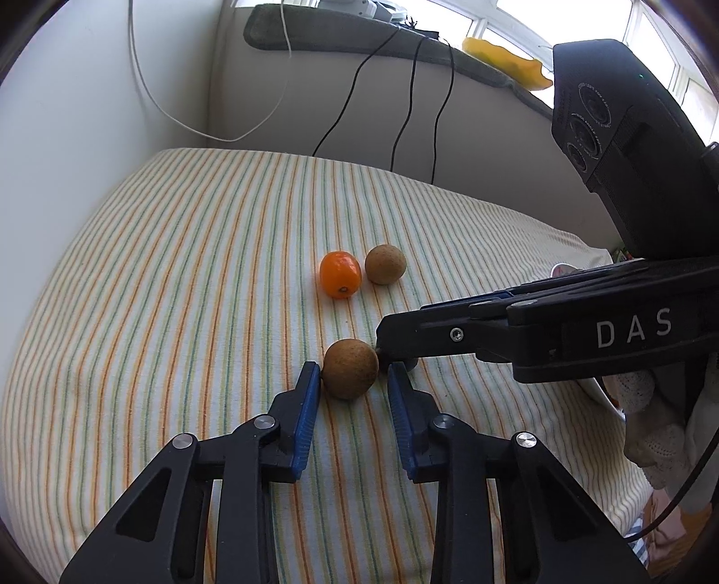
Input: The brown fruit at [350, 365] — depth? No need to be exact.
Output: 11 cm
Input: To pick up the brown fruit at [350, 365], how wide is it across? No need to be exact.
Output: 2 cm
